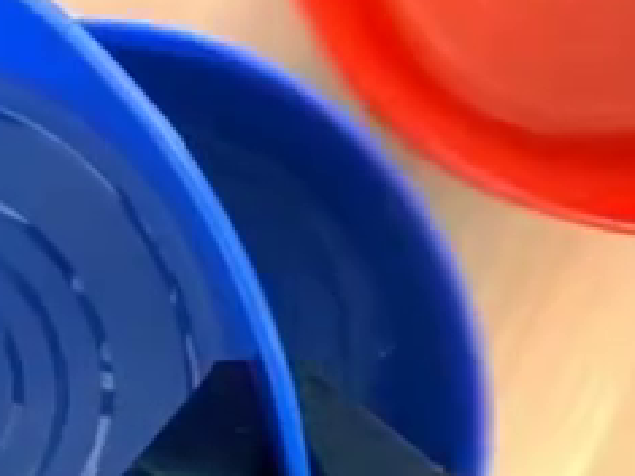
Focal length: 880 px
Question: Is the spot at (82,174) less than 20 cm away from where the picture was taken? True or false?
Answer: True.

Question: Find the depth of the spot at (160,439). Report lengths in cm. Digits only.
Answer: 8

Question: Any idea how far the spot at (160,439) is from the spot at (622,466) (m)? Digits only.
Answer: 0.18

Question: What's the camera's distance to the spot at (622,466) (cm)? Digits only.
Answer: 23

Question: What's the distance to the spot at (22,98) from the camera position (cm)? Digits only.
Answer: 11

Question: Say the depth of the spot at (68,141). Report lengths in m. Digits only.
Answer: 0.12

